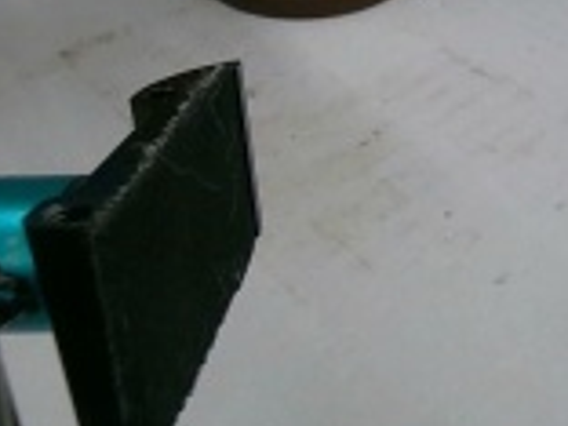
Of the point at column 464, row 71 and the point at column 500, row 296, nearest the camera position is the point at column 500, row 296.
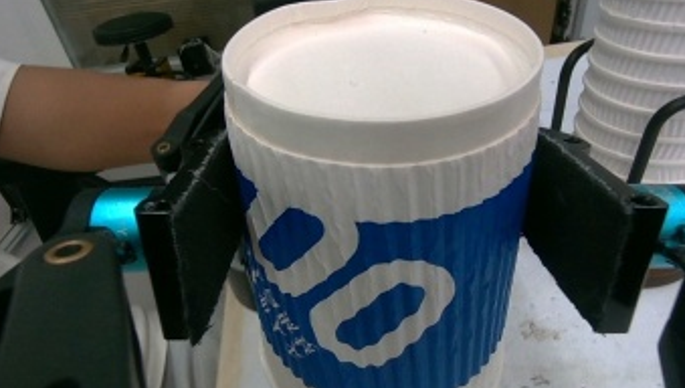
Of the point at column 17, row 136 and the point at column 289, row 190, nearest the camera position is the point at column 289, row 190.
